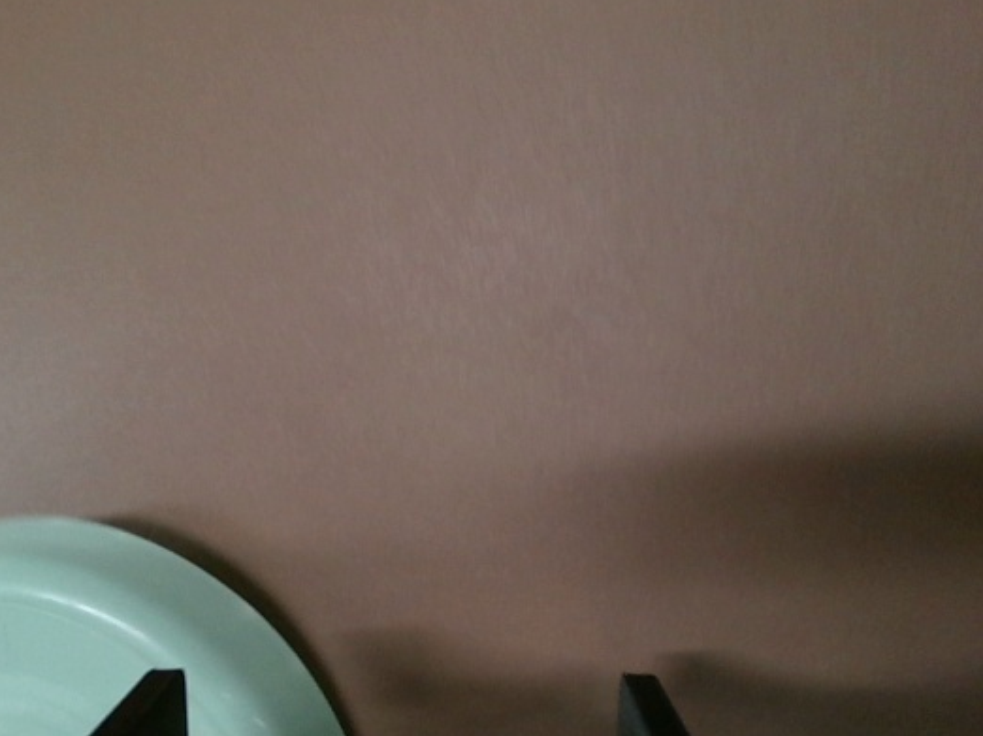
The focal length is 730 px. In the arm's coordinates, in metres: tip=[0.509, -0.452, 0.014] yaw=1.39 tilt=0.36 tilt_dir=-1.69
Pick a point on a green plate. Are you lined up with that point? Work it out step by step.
Green plate: pixel (12, 650)
Spot straight below the gripper: (435, 653)
Offset right in the picture ~ -0.118 m
Offset up in the picture ~ -0.006 m
Picture right, in the arm's axes = (cos(yaw), sin(yaw)) = (cos(1.39), sin(1.39)) = (0.180, 0.984)
Picture up, in the arm's axes = (-sin(yaw), cos(yaw)) = (-0.984, 0.180)
Move = offset right * picture right + offset up * picture up = -0.118 * (0.180, 0.984) + (-0.006) * (-0.984, 0.180) = (-0.015, -0.117) m
Goal = tip + move = (0.509, -0.452) + (-0.015, -0.117) = (0.494, -0.569) m
Length of the move = sqrt((-0.015)**2 + (-0.117)**2) = 0.118 m
Lined up (within 0.02 m)? 0.118 >= 0.02, so no
